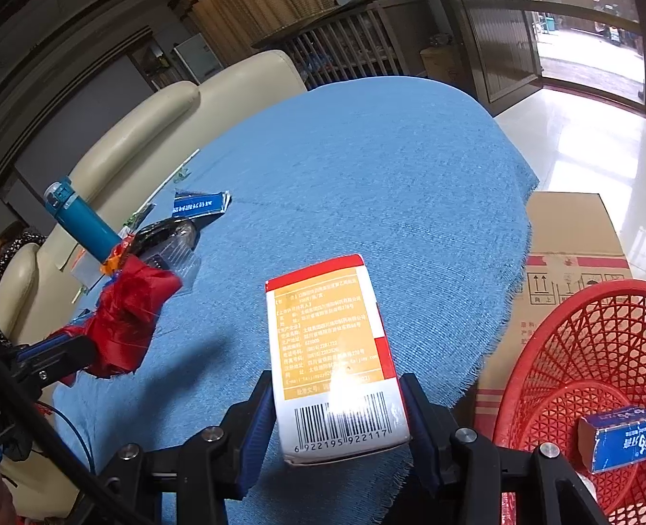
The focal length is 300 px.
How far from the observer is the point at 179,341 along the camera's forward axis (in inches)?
9.21

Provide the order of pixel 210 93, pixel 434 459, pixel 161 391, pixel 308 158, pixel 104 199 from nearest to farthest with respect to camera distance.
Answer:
pixel 434 459, pixel 161 391, pixel 308 158, pixel 104 199, pixel 210 93

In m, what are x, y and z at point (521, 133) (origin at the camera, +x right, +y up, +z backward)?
(1.021, 0.724, -1.191)

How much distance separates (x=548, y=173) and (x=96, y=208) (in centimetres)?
164.7

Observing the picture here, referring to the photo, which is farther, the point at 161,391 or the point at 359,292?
the point at 161,391

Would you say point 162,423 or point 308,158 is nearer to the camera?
point 162,423

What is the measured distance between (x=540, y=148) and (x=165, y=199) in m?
1.528

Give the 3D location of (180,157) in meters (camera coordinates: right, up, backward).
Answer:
(-0.433, 0.332, -0.788)

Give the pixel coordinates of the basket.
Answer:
[618, 393]

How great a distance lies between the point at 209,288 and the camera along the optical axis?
0.264 m

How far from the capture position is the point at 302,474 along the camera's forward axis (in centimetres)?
12.6

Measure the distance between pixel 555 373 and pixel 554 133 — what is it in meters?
1.579

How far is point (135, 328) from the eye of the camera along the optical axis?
0.439 feet

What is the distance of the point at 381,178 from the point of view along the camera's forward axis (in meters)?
0.259

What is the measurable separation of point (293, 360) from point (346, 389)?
0.023 m

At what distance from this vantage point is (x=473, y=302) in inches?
5.91

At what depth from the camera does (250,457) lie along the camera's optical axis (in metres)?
0.070

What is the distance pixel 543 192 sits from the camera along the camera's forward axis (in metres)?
0.365
